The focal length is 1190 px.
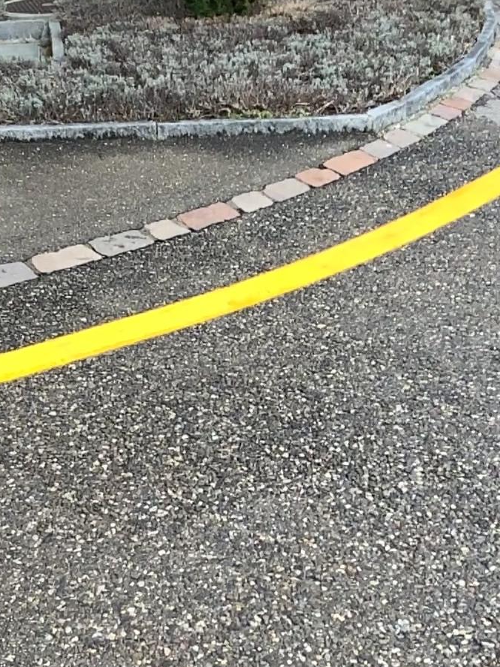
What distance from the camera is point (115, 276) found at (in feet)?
12.4

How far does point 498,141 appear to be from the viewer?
504 centimetres

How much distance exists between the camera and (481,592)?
2344 millimetres

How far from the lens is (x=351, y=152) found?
487 centimetres

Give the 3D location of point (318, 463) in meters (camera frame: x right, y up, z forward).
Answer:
(0.16, -0.30, 2.78)

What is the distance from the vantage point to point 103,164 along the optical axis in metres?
4.73

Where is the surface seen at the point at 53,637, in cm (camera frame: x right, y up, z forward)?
(-37, -57, 220)

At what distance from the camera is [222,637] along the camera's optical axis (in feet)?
7.25

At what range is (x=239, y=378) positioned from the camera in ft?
10.4

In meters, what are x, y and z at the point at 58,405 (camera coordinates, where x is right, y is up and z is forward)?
(-0.48, -0.18, 3.00)

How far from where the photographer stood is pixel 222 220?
165 inches

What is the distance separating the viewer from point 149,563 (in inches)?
94.8
